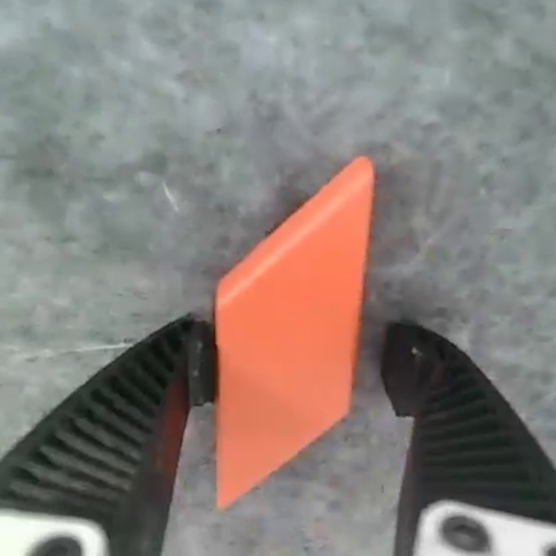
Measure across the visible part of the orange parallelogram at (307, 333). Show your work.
True size: about 2.5 cm
Edge pixels: (215, 324), (358, 339)
Size in pixels = sqrt((358 - 215)^2 + (339 - 324)^2) = 144 px
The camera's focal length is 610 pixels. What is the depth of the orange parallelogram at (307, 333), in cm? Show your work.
Depth = focal length * true size / size in pixels = 610 * 2.5 / 144 = 10.6 cm
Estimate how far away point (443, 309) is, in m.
0.11
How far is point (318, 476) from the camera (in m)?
0.12
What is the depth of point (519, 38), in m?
0.09
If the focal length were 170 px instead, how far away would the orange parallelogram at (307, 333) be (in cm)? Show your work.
Depth = focal length * true size / size in pixels = 170 * 2.5 / 144 = 3.0 cm
